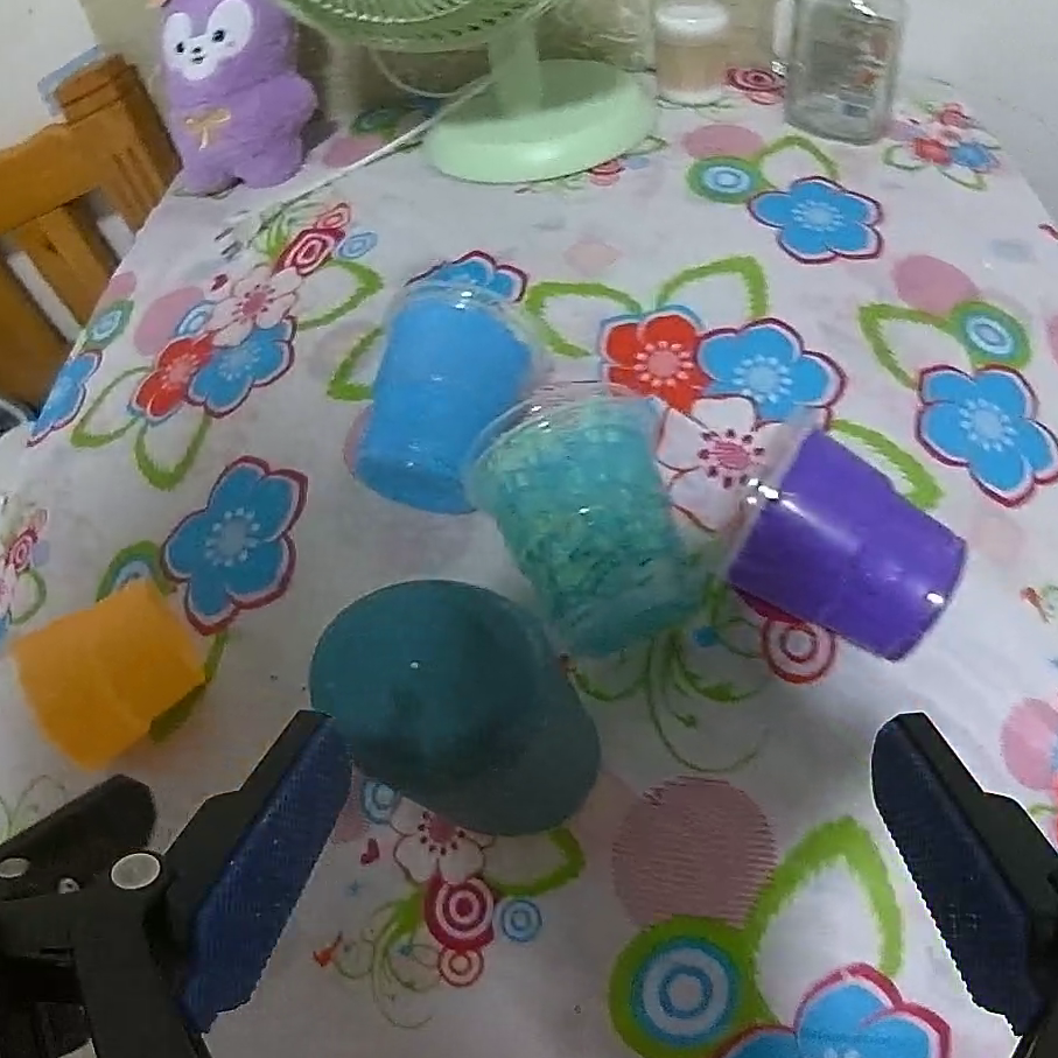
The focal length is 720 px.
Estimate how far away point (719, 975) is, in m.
0.21
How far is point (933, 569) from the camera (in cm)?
22.2
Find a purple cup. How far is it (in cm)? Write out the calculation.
Position in the image: (833, 545)
Edges: (813, 622), (883, 474)
Span in the image = sqrt((883 - 813)^2 + (622 - 474)^2) = 164 px
True span: about 5.6 cm
Depth = focal length * true span / span in the image = 720 * 5.6 / 164 = 24.6 cm
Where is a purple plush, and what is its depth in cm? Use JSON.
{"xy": [243, 103], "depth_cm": 42.7}
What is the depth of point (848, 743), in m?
0.25
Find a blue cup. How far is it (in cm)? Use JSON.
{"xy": [450, 698], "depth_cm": 15.8}
